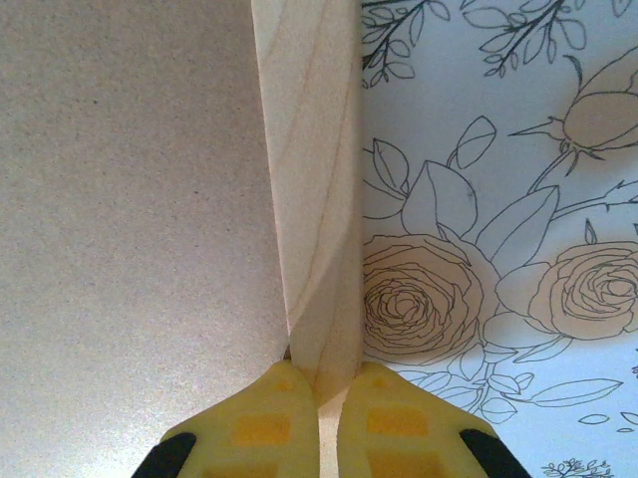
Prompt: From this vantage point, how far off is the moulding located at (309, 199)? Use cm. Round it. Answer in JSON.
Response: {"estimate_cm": 8}

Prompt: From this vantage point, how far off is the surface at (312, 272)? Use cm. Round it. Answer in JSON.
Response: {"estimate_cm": 8}

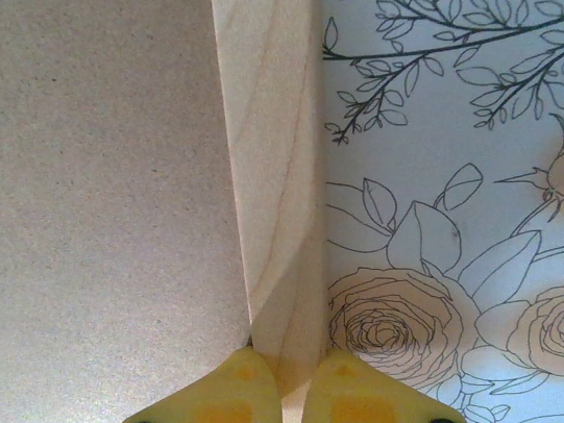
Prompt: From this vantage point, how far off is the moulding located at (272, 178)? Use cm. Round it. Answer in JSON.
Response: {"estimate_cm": 8}

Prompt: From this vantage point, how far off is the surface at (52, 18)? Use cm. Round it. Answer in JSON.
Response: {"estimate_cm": 8}

